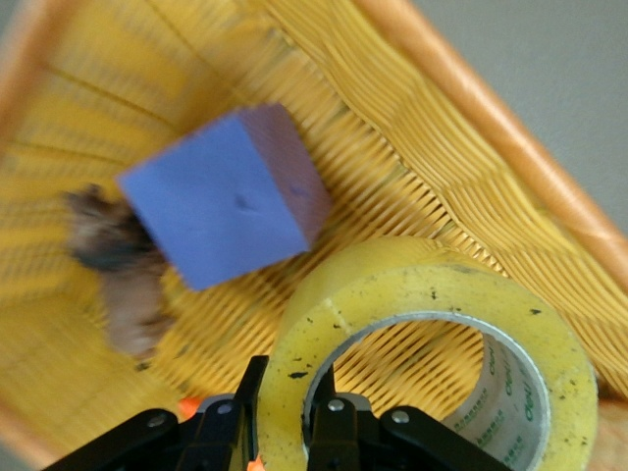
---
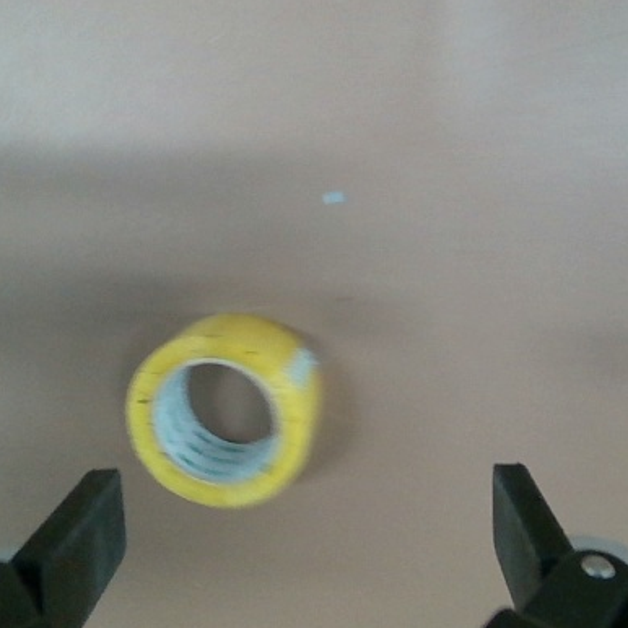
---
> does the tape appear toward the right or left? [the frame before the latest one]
Right.
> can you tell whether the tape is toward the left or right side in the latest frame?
Left.
